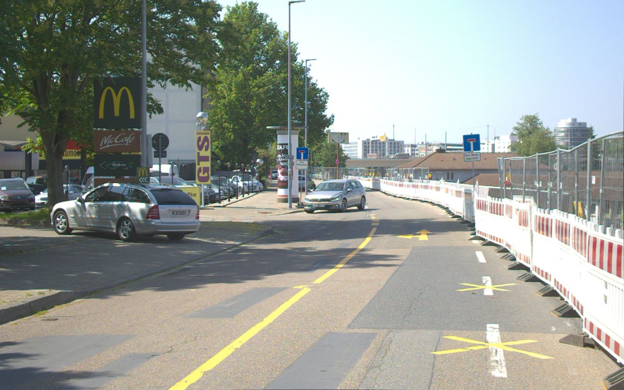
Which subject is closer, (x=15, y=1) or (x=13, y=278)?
(x=13, y=278)

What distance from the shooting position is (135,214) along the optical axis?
26.9 m

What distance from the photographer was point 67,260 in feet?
66.6

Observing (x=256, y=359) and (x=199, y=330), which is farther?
(x=199, y=330)

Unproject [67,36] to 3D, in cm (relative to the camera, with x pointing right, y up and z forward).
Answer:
(-703, 445, 3226)

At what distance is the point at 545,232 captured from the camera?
16.6m

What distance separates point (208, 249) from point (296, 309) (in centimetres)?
1195

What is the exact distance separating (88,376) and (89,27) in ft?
89.2

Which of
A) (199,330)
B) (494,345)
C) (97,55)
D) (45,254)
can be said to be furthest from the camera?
(97,55)

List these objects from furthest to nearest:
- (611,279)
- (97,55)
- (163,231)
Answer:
(97,55), (163,231), (611,279)

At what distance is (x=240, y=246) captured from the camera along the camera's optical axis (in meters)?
26.6

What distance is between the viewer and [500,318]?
12047mm

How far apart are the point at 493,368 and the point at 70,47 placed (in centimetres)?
2464

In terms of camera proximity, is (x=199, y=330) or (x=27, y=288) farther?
(x=27, y=288)

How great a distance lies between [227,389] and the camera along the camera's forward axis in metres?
8.23

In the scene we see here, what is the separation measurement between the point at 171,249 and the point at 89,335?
13.2 meters

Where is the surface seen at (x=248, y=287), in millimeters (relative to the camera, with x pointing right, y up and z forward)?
(-892, -1388, 16102)

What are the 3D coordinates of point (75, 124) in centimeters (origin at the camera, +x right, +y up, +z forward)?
(-737, 207, 3499)

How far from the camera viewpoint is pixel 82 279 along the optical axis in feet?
56.2

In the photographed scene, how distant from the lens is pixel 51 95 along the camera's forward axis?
115 ft

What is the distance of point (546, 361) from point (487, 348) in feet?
2.38

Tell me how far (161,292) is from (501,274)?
224 inches

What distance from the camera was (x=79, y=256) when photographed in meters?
21.8
